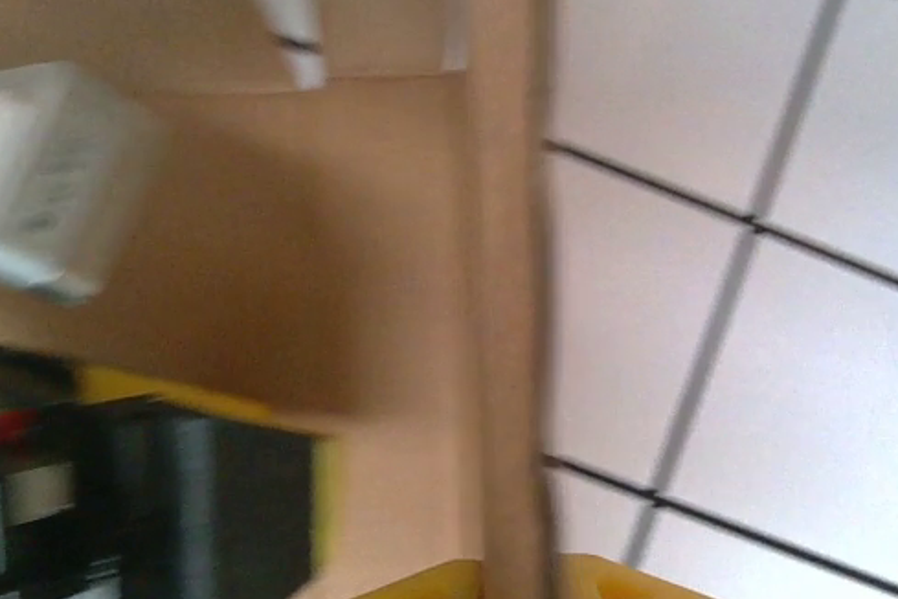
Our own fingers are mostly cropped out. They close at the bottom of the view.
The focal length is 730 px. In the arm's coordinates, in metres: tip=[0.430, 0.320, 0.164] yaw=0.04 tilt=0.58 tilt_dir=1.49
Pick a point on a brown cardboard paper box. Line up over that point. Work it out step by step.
Brown cardboard paper box: pixel (329, 263)
Going straight down, the gripper lands at: (486, 482)
Error right in the image ~ -0.051 m
Error up in the image ~ 0.074 m
Image right, in the arm's axes = (cos(yaw), sin(yaw)) = (cos(0.04), sin(0.04)) = (0.999, 0.040)
Image up, in the arm's axes = (-sin(yaw), cos(yaw)) = (-0.040, 0.999)
Move = error right * image right + error up * image up = -0.051 * (0.999, 0.040) + 0.074 * (-0.040, 0.999) = (-0.054, 0.072) m
New position = tip + move = (0.430, 0.320) + (-0.054, 0.072) = (0.376, 0.392) m
Length of the move = sqrt((-0.054)**2 + 0.072**2) = 0.090 m
Already lined up (within 0.02 m)? 0.090 >= 0.02, so no
